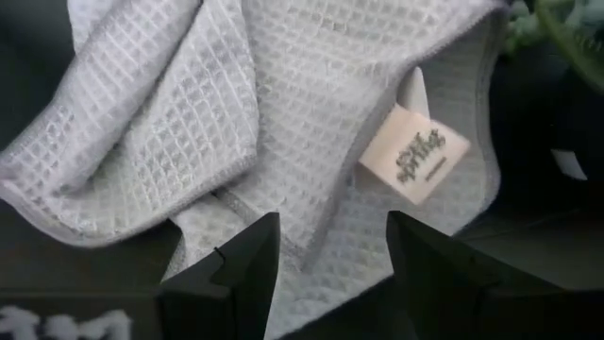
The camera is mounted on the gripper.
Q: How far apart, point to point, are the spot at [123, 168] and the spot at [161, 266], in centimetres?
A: About 5.2 centimetres apart.
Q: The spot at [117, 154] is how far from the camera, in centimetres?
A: Close to 15.1 centimetres.
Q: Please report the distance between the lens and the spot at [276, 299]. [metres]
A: 0.128 metres from the camera.
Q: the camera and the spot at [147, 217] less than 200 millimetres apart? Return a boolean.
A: true
